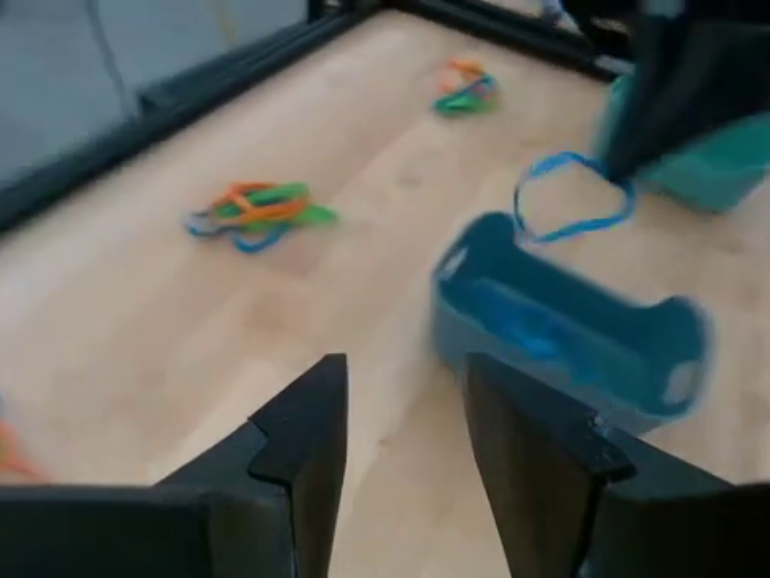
- How much lateral travel brings the tool tip in line with the blue plastic tub at pixel x=618, y=352?
- Probably 16.5 centimetres to the right.
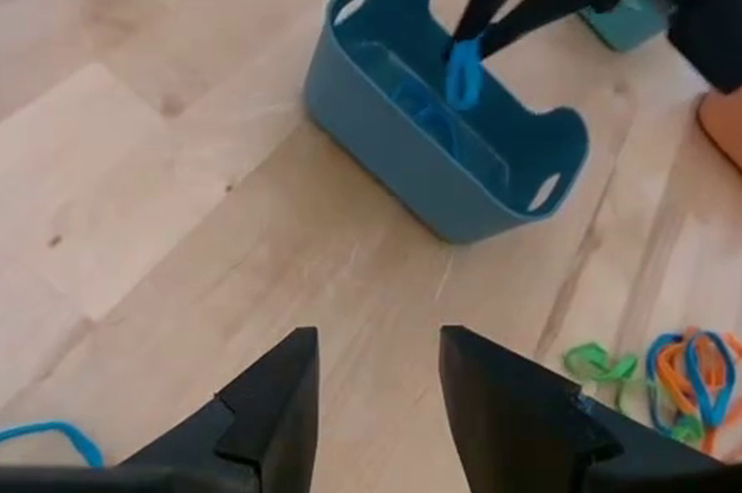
- How much lateral travel brings the tool tip in line with the blue basket at pixel x=447, y=158?
- Probably 4.7 centimetres to the right.
